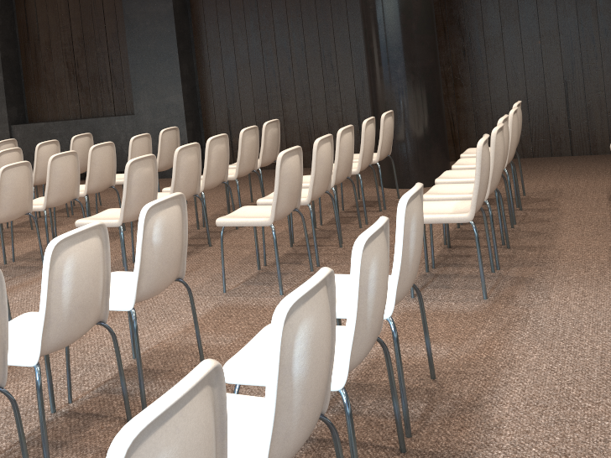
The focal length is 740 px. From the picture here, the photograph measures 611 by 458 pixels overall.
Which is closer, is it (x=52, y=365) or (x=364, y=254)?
(x=364, y=254)

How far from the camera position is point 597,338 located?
12.2ft

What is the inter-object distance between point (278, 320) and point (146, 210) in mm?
1643

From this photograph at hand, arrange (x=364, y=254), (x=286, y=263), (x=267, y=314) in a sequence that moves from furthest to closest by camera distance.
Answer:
(x=286, y=263), (x=267, y=314), (x=364, y=254)

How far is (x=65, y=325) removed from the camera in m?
2.87

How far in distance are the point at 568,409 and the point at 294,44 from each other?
24.6 ft

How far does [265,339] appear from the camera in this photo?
9.12 ft

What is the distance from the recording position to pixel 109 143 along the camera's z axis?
271 inches

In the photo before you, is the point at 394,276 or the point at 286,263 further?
the point at 286,263

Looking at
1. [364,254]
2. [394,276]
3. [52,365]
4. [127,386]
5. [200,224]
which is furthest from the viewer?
[200,224]

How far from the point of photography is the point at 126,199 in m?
5.20

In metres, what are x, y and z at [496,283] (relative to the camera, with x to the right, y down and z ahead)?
(1.14, 0.31, 4.64)

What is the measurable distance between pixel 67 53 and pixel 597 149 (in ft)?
25.5

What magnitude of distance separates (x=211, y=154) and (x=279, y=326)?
464 centimetres

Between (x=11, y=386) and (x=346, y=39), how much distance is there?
6.88 meters

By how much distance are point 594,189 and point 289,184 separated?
11.5 ft

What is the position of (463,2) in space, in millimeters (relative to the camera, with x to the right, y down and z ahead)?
(1973, -2781, 8876)

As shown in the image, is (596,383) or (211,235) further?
(211,235)

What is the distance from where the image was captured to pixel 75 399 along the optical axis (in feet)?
11.7

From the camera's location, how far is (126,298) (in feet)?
11.1

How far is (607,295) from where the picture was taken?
4.26 metres

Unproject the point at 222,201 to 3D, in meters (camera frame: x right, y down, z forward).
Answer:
(-0.92, -0.30, 8.26)

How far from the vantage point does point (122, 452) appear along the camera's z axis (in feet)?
4.04
